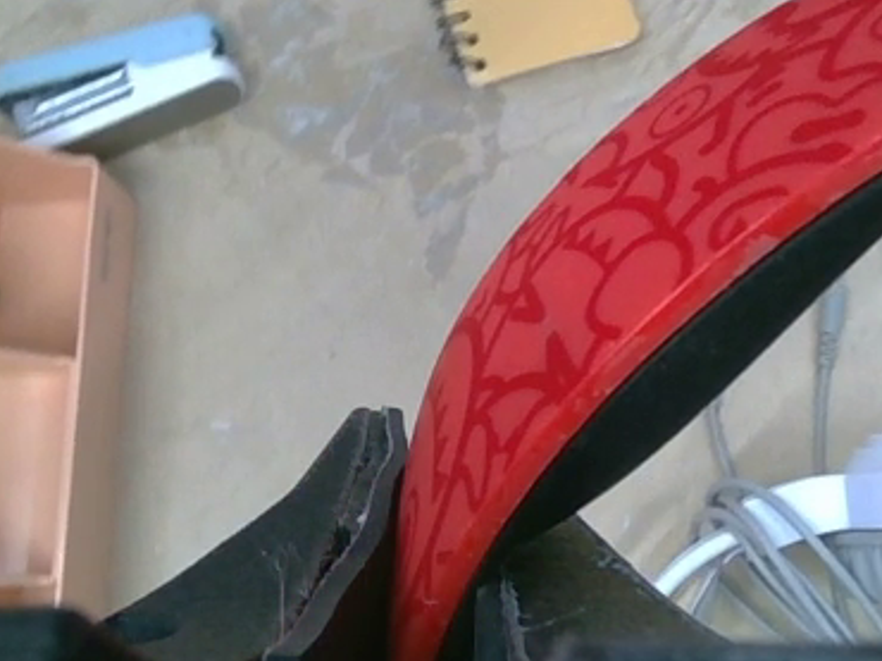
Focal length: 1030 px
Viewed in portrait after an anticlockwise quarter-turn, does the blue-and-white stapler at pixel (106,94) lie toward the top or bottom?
bottom
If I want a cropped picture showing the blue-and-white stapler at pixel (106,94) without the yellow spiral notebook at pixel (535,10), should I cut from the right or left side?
right
